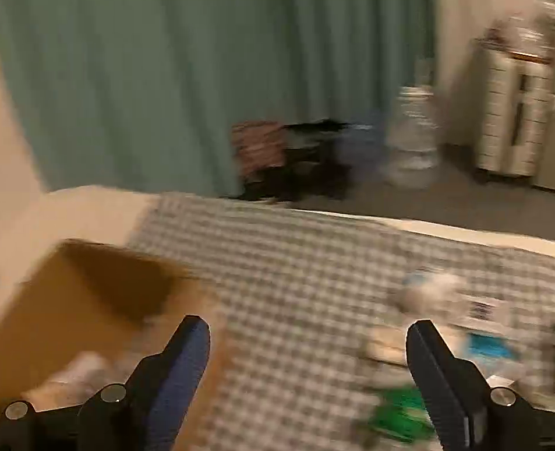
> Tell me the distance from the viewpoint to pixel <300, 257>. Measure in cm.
Looks like 48.4 cm.
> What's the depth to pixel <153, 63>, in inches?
I'd estimate 43.5 in.
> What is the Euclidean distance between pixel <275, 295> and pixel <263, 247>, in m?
My estimate is 0.084 m.
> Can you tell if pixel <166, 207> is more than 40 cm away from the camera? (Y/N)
Y.
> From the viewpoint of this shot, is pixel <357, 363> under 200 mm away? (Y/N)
N.
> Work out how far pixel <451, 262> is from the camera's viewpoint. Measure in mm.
Estimated at 431 mm.
